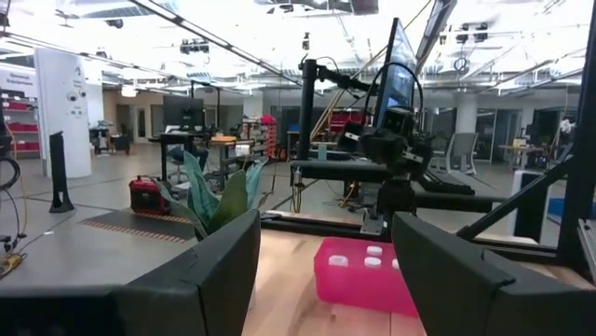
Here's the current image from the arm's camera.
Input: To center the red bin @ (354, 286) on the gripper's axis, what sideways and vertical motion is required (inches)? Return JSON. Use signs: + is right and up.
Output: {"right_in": 2.4, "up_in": -9.1}
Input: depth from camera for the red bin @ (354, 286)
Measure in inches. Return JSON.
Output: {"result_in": 16.0}
